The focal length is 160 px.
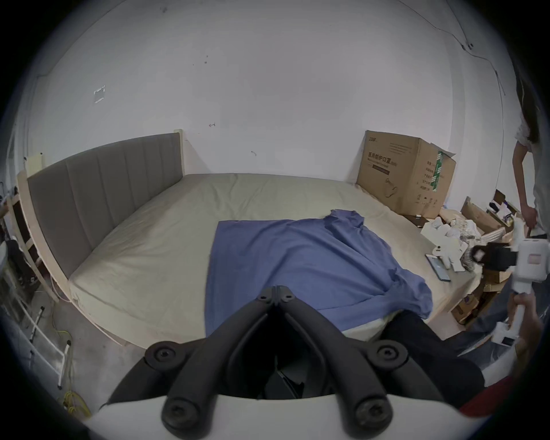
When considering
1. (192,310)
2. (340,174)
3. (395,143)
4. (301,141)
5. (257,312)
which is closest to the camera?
(257,312)

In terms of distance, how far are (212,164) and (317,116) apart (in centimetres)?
90.7

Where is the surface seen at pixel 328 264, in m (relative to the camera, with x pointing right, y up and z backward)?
(0.147, -0.121, -0.426)

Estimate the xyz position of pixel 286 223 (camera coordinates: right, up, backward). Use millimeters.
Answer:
(44, -9, -596)

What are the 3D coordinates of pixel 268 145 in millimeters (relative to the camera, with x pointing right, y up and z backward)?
(-51, 578, -1165)

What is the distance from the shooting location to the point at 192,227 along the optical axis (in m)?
0.543

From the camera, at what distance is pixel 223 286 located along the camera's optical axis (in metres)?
0.341

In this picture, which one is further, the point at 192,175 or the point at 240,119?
the point at 192,175

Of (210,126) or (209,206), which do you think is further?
(210,126)

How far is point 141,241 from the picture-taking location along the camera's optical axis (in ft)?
1.437

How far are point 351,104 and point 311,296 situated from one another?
1.407 m

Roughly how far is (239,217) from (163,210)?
36.8 cm

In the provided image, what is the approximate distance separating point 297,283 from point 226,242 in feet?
0.807

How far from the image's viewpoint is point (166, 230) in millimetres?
510

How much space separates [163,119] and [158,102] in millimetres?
164

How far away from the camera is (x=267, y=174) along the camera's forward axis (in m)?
1.274

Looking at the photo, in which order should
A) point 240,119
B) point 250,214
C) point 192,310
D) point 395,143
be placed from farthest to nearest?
point 240,119 → point 395,143 → point 250,214 → point 192,310

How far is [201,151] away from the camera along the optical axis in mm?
1134

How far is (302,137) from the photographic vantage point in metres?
1.147

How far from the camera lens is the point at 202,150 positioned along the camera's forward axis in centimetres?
113.2

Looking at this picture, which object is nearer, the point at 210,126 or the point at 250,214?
the point at 250,214

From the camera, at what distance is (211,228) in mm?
545

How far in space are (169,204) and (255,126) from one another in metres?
0.824
